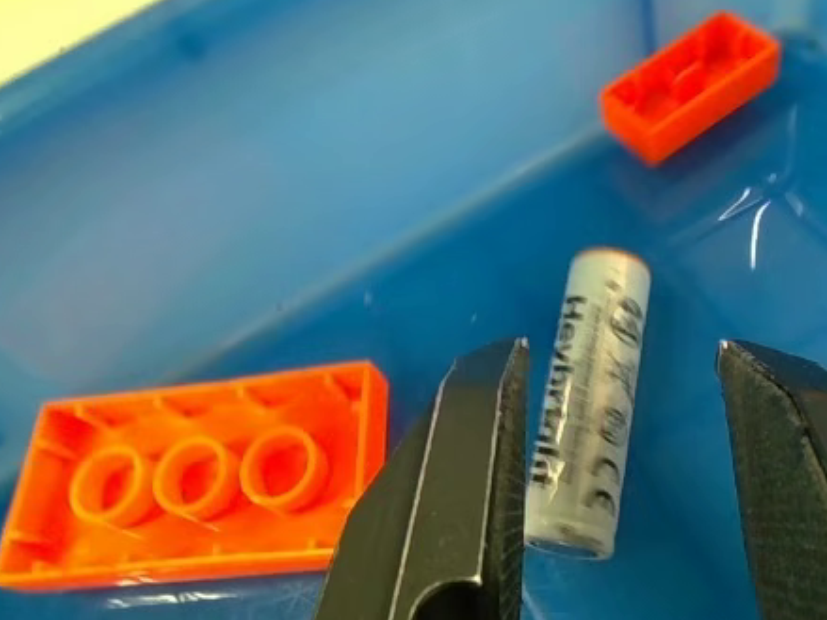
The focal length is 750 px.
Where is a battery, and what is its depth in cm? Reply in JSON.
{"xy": [590, 404], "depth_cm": 12.4}
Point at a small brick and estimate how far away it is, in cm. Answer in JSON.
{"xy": [692, 83], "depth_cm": 15.2}
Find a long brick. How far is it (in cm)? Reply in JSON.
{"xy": [194, 472], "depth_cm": 12.8}
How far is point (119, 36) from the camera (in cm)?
10.3
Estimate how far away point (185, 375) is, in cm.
14.6
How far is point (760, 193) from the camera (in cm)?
15.1
